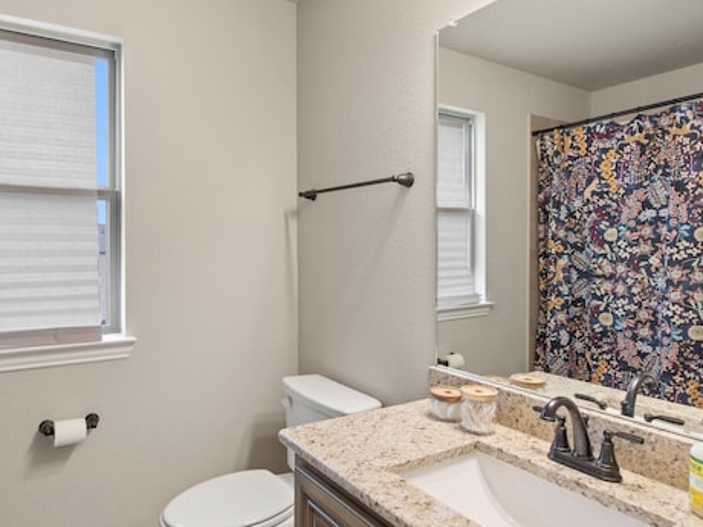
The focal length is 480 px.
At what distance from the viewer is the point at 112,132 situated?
1.97 metres

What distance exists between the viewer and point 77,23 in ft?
5.86

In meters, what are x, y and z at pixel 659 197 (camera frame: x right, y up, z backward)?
(0.66, 0.14, -1.12)

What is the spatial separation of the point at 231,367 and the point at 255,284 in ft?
1.30

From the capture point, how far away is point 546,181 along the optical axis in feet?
4.47

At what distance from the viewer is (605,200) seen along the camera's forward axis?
1.23m

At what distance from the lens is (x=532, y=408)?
4.42ft

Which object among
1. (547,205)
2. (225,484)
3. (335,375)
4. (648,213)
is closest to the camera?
(648,213)

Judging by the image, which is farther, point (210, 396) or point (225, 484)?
point (210, 396)

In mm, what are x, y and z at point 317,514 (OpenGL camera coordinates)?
(-87, -608, -1180)

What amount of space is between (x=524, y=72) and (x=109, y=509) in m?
2.19

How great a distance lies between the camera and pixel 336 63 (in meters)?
2.07

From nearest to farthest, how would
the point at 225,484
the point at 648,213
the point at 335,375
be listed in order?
the point at 648,213 < the point at 225,484 < the point at 335,375

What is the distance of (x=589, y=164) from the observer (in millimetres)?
1270

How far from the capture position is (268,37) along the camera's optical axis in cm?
226

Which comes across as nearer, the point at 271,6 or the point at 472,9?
the point at 472,9

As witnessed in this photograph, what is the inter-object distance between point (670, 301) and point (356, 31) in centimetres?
148

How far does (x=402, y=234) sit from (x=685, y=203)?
0.86 meters

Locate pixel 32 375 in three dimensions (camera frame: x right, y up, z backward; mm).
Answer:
(-1214, -425, -1735)

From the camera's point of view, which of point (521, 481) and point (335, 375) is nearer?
point (521, 481)

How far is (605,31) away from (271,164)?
57.2 inches

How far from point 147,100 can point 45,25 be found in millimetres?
444

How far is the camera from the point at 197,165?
2.07 meters
